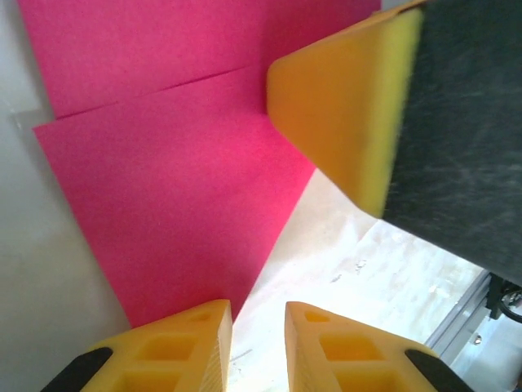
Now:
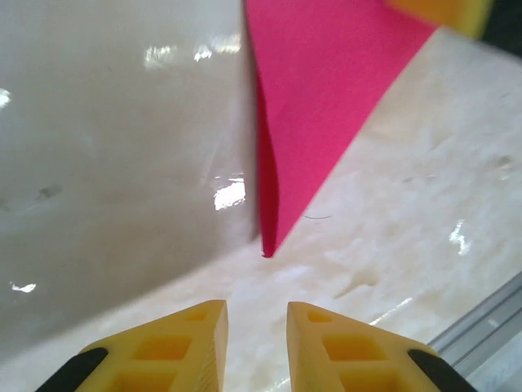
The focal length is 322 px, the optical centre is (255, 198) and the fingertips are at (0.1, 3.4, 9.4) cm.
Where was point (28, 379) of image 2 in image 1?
out of view
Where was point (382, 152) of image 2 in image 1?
[302, 264]
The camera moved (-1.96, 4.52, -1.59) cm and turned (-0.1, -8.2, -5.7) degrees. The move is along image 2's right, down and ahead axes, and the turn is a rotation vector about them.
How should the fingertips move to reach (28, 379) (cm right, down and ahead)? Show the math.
In image 1: out of view, so can't triangulate
Estimated depth ≈ 9.5 cm
Right of the camera = (x - centre x) * depth / focal length = (28 - 255) * 9.5 / 322 = -6.7 cm
Down from the camera = (y - centre y) * depth / focal length = (379 - 198) * 9.5 / 322 = 5.3 cm
Offset = (right, down, depth) - fingertips = (-6.7, 5.3, 9.5) - (0.1, 3.4, 9.4) = (-6.8, 1.9, 0.1) cm
Between the fingers? no
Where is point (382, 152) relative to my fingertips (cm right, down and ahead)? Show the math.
In image 1: (302, 264)
Lens distortion: small
Without the rotation = (302, 264) rotated by (0.1, 8.2, 5.7) degrees = (343, 272)
Disparity in y = 272 - 152 = 120 px
Pixels from centre = 272 - 198 = 74 px
Depth = (focal length * move down - pixels from centre * move ahead) / disparity = (322 * 4.52 - 74 * (-1.59)) / 120 = (1455.44 - (-117.66)) / 120 = 1573.1 / 120 = 13.1 cm
Right of the camera = (x - centre x) * depth / focal length = (382 - 255) * 13.1 / 322 = 5.2 cm
Down from the camera = (y - centre y) * depth / focal length = (152 - 198) * 13.1 / 322 = -1.9 cm
Offset = (right, down, depth) - fingertips = (5.2, -1.9, 13.1) - (0.1, 3.4, 9.4) = (5.1, -5.3, 3.7) cm
Between the fingers? no
